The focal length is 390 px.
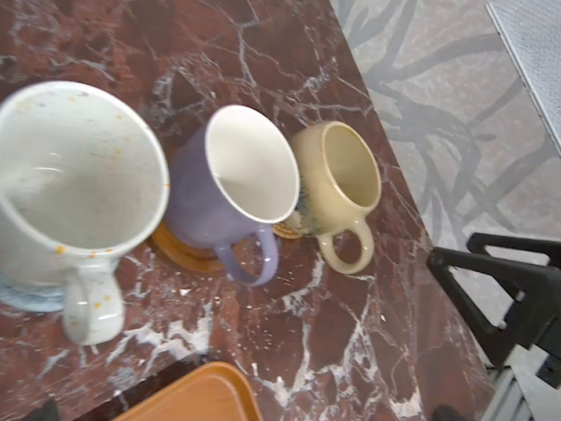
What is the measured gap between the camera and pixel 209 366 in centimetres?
29.6

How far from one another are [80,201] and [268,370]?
0.686ft

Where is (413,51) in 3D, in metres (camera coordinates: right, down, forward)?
(0.223, -0.254, 0.690)

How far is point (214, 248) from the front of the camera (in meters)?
0.318

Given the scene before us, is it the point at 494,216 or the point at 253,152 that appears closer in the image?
the point at 253,152

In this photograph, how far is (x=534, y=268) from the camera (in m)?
0.263

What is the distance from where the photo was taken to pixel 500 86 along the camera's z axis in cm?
62.0

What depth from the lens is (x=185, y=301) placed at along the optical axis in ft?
1.038

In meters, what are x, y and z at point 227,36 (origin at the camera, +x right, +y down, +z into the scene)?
(-0.066, -0.195, 0.464)

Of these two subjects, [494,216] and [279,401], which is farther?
[494,216]

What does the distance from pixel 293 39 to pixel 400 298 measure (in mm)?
366

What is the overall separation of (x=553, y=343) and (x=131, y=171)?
285 mm

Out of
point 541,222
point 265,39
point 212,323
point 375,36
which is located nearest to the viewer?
point 212,323

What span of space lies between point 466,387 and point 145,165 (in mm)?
539

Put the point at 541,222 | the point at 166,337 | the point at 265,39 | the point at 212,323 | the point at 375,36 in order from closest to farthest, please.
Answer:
the point at 166,337 < the point at 212,323 < the point at 265,39 < the point at 541,222 < the point at 375,36

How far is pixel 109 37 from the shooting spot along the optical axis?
1.137ft

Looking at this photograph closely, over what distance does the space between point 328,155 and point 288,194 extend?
103 millimetres

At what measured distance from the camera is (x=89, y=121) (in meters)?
0.222

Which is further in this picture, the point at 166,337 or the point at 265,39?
the point at 265,39

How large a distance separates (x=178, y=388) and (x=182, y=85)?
26.5 centimetres

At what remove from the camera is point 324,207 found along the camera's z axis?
1.168 feet

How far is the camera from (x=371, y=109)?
65.8 centimetres

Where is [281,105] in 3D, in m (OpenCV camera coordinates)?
(-0.001, -0.124, 0.495)
